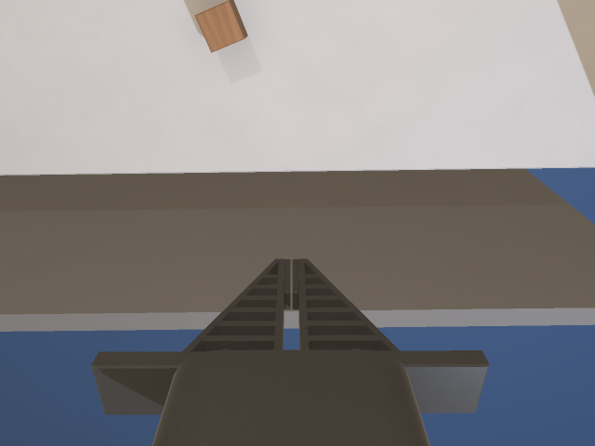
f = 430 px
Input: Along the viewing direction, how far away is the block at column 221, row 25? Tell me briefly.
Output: Looks like 37.1 centimetres.
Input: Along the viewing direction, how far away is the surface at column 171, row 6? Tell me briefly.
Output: Looks like 39.3 centimetres.
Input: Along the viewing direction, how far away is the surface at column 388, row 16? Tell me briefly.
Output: Looks like 39.7 centimetres.
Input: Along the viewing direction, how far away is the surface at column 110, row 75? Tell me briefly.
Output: Looks like 42.2 centimetres.
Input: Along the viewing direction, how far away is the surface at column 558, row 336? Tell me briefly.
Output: Looks like 145.6 centimetres.
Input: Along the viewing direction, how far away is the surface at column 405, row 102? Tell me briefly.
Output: Looks like 43.5 centimetres.
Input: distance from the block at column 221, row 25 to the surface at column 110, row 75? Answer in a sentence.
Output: My estimate is 13.0 centimetres.
